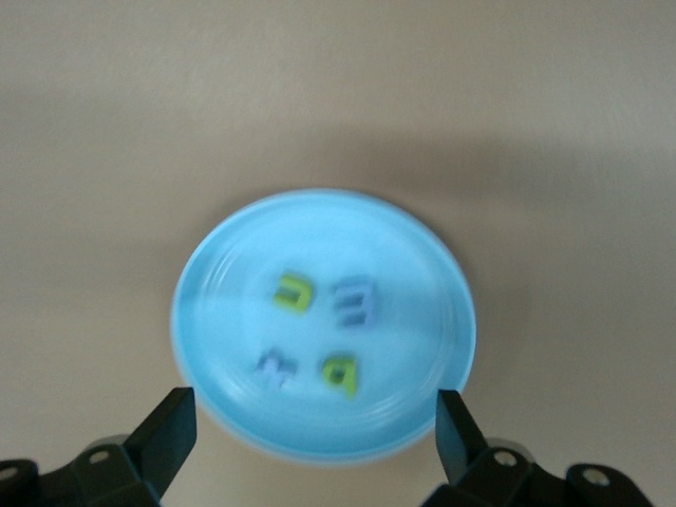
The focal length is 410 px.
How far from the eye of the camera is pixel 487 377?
0.302m

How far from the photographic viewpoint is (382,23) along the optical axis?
9.20 inches

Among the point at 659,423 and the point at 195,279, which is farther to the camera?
the point at 659,423

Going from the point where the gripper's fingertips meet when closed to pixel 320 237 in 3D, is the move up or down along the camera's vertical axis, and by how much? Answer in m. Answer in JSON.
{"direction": "up", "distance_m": 0.076}

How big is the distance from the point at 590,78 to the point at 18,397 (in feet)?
1.555

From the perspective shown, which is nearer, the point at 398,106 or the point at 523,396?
the point at 398,106

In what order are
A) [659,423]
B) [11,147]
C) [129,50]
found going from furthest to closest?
[659,423], [11,147], [129,50]

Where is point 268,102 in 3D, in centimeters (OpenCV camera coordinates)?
(-4.4, -9.5, 25.0)

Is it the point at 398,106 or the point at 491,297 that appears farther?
the point at 491,297

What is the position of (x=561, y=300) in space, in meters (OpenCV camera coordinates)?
(0.152, 0.029, 0.280)

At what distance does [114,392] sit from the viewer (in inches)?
12.79

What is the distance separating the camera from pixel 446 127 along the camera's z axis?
0.250m

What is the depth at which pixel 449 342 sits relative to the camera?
0.917 ft

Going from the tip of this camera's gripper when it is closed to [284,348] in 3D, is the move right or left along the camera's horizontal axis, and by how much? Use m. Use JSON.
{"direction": "left", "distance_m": 0.031}

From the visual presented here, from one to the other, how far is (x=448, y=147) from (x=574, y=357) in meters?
0.178

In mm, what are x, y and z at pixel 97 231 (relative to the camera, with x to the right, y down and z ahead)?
(-169, -18, 282)

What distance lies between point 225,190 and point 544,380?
0.871 feet

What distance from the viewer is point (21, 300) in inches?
11.91

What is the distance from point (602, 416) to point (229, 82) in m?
0.356

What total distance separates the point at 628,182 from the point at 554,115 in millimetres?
65

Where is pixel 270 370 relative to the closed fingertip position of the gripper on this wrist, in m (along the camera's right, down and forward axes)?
(-0.041, 0.020, 0.134)

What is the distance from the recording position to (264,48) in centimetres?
24.1

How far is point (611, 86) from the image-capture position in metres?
0.238

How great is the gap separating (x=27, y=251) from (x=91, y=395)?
12.3 cm

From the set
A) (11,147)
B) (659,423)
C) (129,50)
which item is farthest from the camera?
(659,423)

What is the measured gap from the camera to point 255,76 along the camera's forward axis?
0.807 ft

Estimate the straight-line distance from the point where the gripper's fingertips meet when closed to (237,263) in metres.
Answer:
0.139
